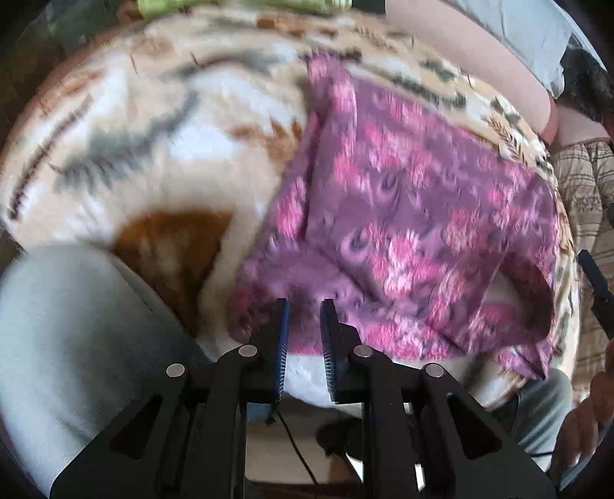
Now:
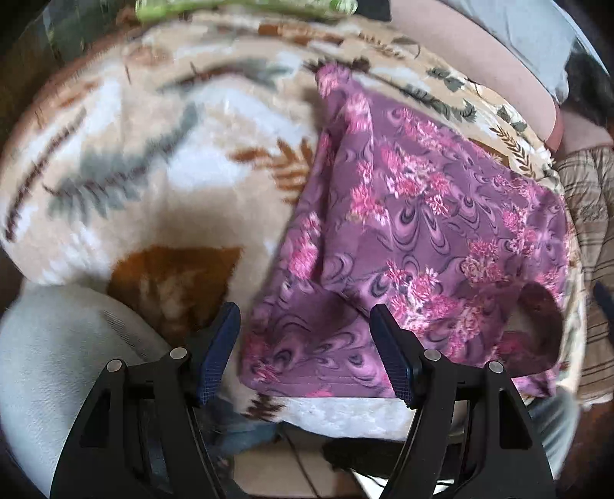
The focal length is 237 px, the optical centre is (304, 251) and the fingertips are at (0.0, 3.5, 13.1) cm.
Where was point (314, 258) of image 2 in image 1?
[299, 219]
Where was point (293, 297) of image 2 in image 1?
[279, 252]
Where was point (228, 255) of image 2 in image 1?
[222, 218]
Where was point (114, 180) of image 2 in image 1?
[120, 155]
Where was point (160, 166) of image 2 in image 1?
[163, 142]
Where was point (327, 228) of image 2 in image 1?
[312, 192]
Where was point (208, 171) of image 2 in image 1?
[207, 146]
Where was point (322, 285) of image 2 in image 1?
[306, 241]
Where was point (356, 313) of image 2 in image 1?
[338, 270]
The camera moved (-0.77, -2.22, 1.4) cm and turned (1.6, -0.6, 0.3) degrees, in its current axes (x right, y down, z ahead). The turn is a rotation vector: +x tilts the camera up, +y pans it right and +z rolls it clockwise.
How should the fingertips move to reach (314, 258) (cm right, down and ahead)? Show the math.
Match in image 1: (299, 219)
Lens distortion: small
Without the rotation = (299, 219) rotated by (-1.6, 0.6, -0.3) degrees = (301, 226)
Disparity in y = 226 - 258 = -32 px
Pixels from centre = 226 - 251 = -25 px
Depth = (focal length × move down - pixels from centre × move ahead) / disparity = (237 × (-2.22) - (-25) × 1.4) / (-32) = (-526.14 - (-35)) / (-32) = -491.14 / (-32) = 15.3 cm
Right of the camera = (x - centre x) × depth / focal length = (314 - 304) × 15.3 / 237 = 0.6 cm
Down from the camera = (y - centre y) × depth / focal length = (258 - 251) × 15.3 / 237 = 0.5 cm
Offset = (right, down, depth) - fingertips = (0.6, 0.5, 15.3) - (0.0, 3.5, 13.1) = (0.6, -3.0, 2.2) cm
Between the fingers? no
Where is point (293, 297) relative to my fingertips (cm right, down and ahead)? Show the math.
Match in image 1: (279, 252)
Lens distortion: small
Without the rotation = (279, 252) rotated by (-1.6, 0.6, -0.3) degrees = (282, 259)
Disparity in y = 259 - 297 = -38 px
Pixels from centre = 259 - 251 = 8 px
Depth = (focal length × move down - pixels from centre × move ahead) / disparity = (237 × (-2.22) - 8 × 1.4) / (-38) = (-526.14 - 11.2) / (-38) = -537.34 / (-38) = 14.1 cm
Right of the camera = (x - centre x) × depth / focal length = (293 - 304) × 14.1 / 237 = -0.7 cm
Down from the camera = (y - centre y) × depth / focal length = (297 - 251) × 14.1 / 237 = 2.7 cm
Offset = (right, down, depth) - fingertips = (-0.7, 2.7, 14.1) - (0.0, 3.5, 13.1) = (-0.7, -0.8, 1.0) cm
Between the fingers? maybe
